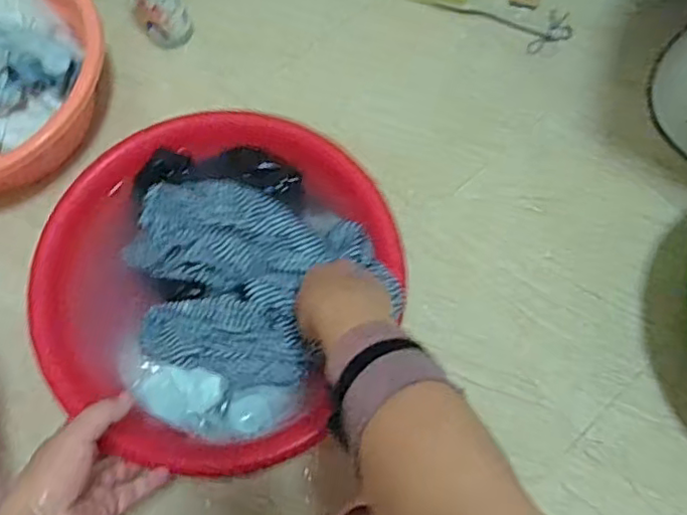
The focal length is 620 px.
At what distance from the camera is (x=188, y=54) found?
84.5 centimetres

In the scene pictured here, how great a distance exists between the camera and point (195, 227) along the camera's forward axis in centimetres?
65.3

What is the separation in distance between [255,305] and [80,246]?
0.189 meters

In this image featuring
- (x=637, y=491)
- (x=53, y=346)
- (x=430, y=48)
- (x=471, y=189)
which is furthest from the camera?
(x=430, y=48)

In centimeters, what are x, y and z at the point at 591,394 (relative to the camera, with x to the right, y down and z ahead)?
(27.3, 14.9, 70.3)

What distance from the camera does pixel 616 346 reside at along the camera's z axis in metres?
0.710

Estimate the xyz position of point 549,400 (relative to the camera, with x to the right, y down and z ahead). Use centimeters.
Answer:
(22.9, 15.7, 71.0)

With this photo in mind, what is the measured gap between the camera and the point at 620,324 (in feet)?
2.337

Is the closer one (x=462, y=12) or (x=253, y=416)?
(x=253, y=416)

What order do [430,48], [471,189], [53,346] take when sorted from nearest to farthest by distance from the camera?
[53,346] < [471,189] < [430,48]

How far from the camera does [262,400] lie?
1.998 feet

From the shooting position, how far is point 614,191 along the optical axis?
0.765 m

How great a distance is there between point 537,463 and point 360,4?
63.3 cm

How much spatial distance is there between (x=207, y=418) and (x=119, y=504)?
11.4 centimetres

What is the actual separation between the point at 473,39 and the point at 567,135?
18.7 centimetres

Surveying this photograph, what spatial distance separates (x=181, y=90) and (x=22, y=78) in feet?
0.651

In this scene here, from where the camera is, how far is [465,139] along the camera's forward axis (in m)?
0.801

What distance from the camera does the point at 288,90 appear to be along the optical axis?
2.725 ft

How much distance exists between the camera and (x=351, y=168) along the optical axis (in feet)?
2.151

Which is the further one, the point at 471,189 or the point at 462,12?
the point at 462,12

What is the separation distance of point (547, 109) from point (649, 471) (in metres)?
0.446

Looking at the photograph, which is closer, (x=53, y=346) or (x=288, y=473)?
(x=53, y=346)

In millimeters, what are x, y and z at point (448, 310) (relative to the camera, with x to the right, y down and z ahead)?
(121, 59, 730)
